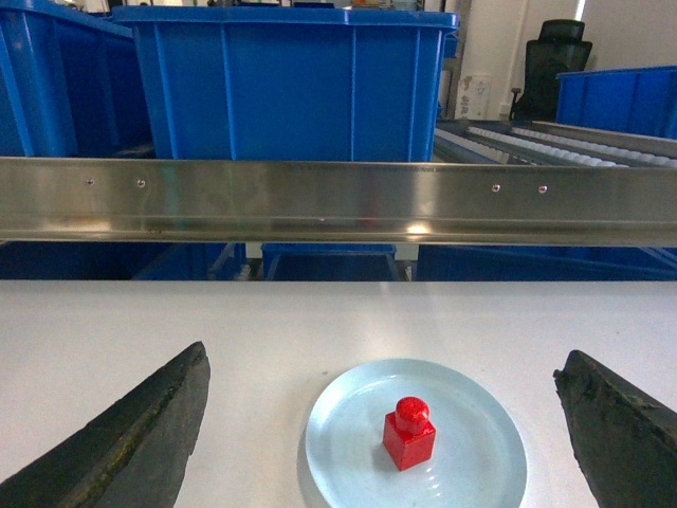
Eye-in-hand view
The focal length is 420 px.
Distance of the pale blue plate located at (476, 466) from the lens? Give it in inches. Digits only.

13.6

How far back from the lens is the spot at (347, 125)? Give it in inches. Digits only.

18.3

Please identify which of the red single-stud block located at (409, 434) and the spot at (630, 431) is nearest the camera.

spot at (630, 431)

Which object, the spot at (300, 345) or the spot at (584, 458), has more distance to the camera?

spot at (300, 345)

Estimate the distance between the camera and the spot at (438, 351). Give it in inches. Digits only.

18.6

